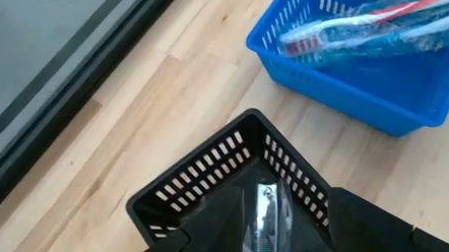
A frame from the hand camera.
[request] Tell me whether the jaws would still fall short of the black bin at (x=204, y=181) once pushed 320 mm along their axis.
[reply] No.
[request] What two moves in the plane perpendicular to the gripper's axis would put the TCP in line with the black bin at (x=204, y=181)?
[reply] 51 mm to the left, 55 mm down.
